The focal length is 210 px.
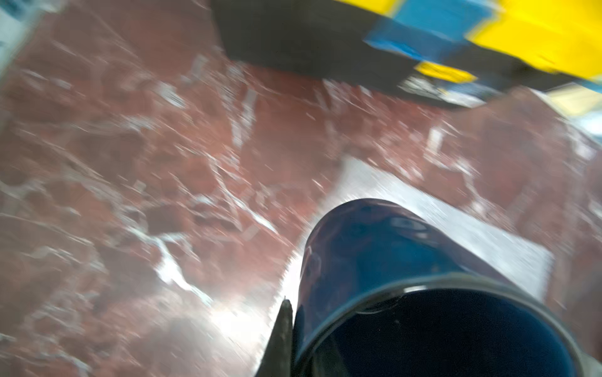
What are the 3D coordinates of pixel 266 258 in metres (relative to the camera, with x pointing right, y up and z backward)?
(-0.041, -0.079, -0.255)

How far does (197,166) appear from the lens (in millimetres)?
240

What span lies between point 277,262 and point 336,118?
18.6 centimetres

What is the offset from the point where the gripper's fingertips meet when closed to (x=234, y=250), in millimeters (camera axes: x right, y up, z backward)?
(-77, -18, -152)

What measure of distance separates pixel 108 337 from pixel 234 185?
0.646 feet

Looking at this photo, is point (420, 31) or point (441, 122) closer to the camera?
point (420, 31)

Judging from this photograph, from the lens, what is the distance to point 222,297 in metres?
0.24

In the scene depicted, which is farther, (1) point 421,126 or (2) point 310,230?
(1) point 421,126

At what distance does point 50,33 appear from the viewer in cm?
21.4

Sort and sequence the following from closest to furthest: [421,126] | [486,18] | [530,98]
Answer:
[486,18] < [421,126] < [530,98]

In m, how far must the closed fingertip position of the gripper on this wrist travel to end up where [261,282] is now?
0.17

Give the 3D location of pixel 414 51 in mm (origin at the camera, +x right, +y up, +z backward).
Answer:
(94, 105, -173)

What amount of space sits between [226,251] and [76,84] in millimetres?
225

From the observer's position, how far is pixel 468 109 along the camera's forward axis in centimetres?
31.7

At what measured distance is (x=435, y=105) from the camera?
291 mm

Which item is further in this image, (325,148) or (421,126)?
(421,126)

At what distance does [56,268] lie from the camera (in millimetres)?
213

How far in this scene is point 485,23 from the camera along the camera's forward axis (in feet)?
0.46

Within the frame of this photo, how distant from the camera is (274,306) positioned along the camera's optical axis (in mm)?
256

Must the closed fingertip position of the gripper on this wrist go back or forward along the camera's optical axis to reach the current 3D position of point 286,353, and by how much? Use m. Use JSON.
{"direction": "back", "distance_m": 0.031}

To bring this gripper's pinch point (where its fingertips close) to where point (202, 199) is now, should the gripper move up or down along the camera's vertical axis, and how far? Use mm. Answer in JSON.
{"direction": "up", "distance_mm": 38}

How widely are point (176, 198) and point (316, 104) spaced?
196mm

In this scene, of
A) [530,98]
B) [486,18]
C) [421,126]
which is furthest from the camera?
[530,98]

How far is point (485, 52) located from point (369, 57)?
9.1 centimetres

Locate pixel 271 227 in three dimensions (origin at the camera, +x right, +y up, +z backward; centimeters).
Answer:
(-3.4, -4.5, -25.6)

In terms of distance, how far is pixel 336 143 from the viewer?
274 millimetres

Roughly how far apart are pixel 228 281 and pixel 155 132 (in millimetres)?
177
